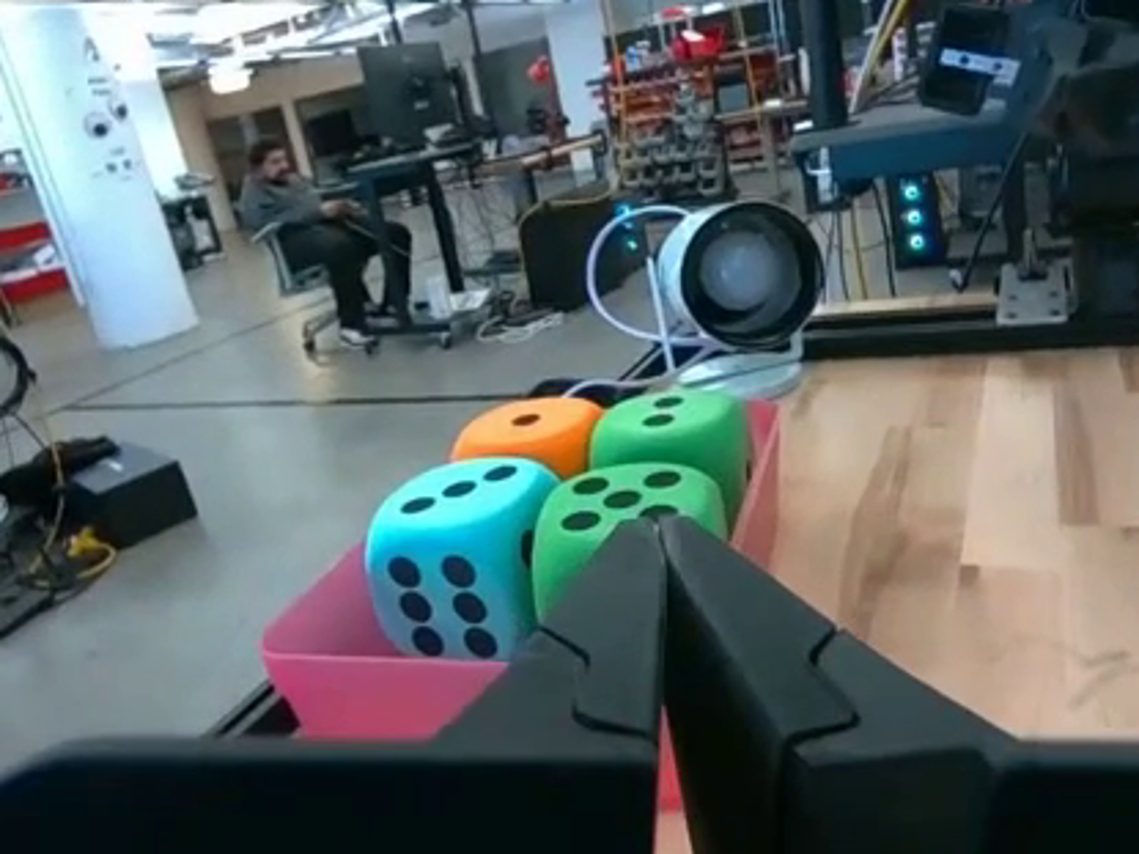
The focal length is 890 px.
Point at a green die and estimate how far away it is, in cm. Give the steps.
Pixel: (629, 492)
Edge pixels: (534, 558), (710, 480)
Apparent size = √((710 - 534)² + (558 - 480)²) = 193 px
True size ≈ 8.4 cm
Distance from the camera = focal length · true size / apparent size = 890 · 8.4 / 193 = 38.7 cm
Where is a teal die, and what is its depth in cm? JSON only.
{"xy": [451, 528], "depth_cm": 39.9}
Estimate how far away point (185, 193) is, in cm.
580.6
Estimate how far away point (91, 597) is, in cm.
267.5
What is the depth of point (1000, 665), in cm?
35.7
